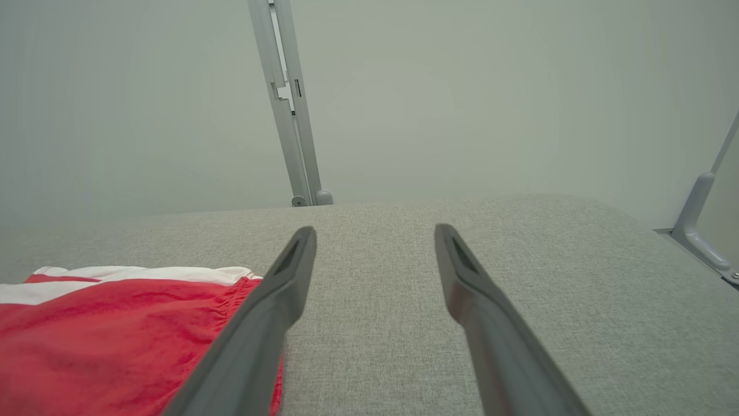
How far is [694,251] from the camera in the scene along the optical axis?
74.2 cm

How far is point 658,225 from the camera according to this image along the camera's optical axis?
0.78 m

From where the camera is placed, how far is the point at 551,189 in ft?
2.42

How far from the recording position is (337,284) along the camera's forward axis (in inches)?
10.55

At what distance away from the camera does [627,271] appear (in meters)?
0.27

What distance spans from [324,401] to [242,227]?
0.26 metres

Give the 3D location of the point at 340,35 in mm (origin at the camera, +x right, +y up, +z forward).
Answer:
(-57, 340, 588)

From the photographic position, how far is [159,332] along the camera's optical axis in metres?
0.18

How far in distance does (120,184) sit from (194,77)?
36.1cm

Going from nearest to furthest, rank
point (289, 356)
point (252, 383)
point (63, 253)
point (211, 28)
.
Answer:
point (252, 383), point (289, 356), point (63, 253), point (211, 28)

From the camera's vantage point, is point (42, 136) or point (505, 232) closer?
point (505, 232)

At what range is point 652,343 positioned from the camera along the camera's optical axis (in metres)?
0.20

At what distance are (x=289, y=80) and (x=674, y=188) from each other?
95.8 centimetres

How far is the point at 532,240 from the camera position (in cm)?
31.3

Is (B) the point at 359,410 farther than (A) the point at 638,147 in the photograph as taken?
No

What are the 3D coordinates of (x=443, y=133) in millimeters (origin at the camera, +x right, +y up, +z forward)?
(165, 166, 678)

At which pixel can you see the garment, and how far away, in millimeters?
[97,340], 172 millimeters

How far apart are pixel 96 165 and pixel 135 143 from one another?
0.449 ft
